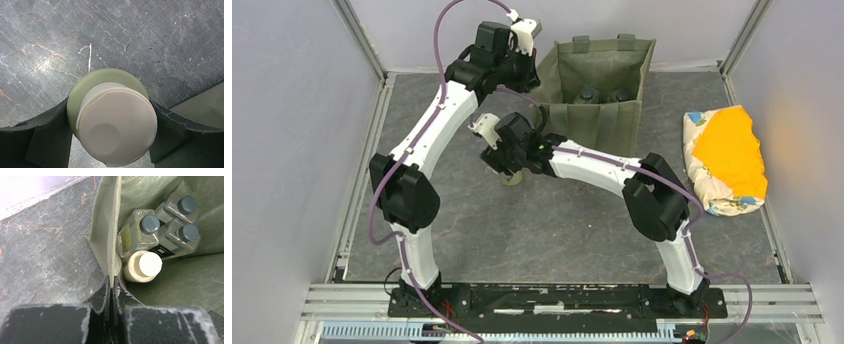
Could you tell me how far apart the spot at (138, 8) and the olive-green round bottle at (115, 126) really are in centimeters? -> 21.7 cm.
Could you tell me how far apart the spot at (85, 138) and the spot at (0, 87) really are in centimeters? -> 19.4 cm.
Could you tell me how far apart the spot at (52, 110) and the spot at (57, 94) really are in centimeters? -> 12.4 cm.
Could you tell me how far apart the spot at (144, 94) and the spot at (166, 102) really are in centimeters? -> 15.8 cm.
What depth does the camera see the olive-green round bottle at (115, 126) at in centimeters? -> 8.5 cm.
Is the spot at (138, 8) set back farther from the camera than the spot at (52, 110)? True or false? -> True.
